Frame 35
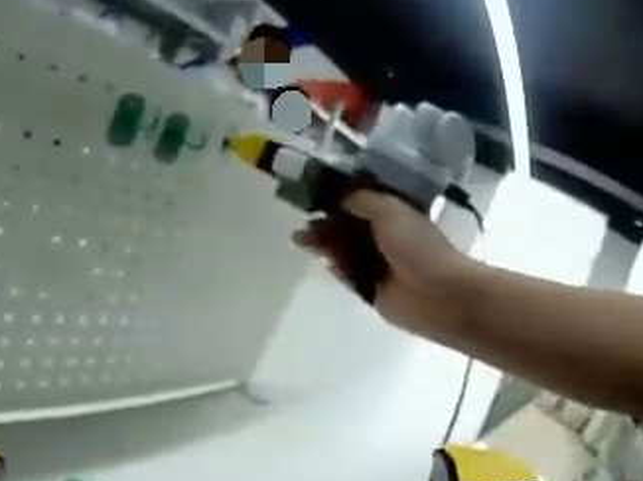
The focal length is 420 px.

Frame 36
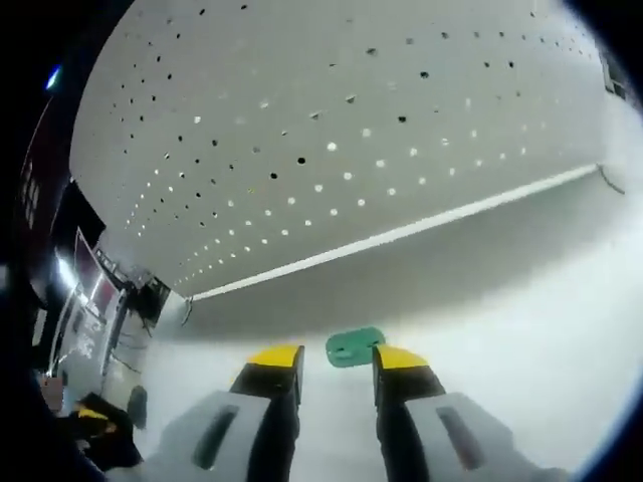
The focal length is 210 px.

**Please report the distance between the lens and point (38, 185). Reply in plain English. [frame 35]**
The range from the camera to point (38, 185) is 25.8 cm.

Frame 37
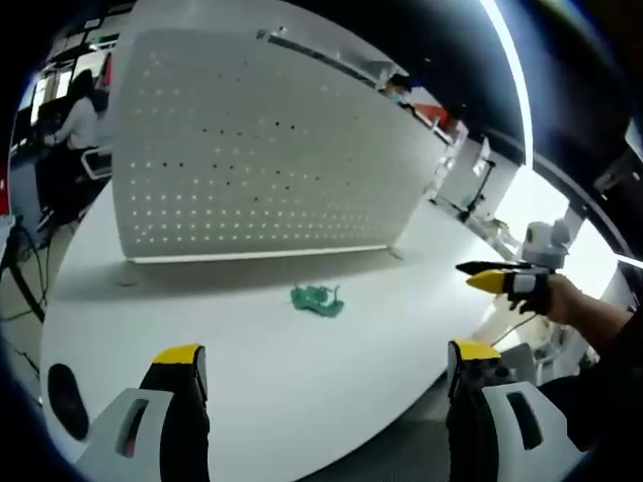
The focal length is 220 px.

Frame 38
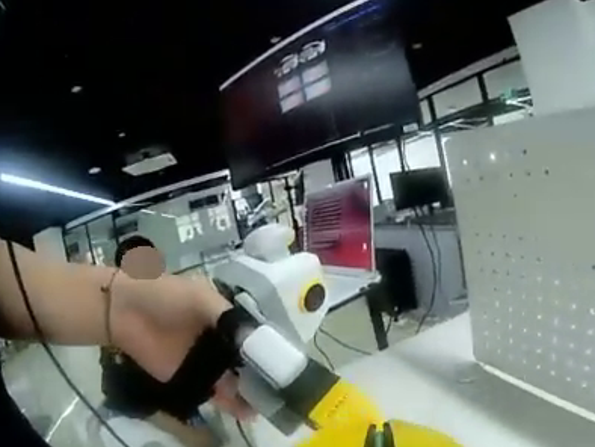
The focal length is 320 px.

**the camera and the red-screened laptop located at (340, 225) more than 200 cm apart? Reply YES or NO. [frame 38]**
NO

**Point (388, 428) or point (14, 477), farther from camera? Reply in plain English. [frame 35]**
Given point (388, 428) and point (14, 477), the farther one from the lens is point (388, 428).

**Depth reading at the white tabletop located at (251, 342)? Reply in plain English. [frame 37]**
The white tabletop located at (251, 342) appears at a camera distance of 27.0 cm.

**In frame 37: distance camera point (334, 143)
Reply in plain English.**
The distance between the lens and point (334, 143) is 34.8 cm.

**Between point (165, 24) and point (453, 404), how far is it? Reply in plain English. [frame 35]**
Going straight from point (453, 404) to point (165, 24) covers 276.8 cm.

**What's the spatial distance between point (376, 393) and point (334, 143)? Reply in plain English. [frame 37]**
Measured in 3D, the distance from point (376, 393) to point (334, 143) is 40.9 cm.

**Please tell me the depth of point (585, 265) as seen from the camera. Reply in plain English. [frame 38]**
Along the camera's viewing axis, point (585, 265) is 22.8 cm out.

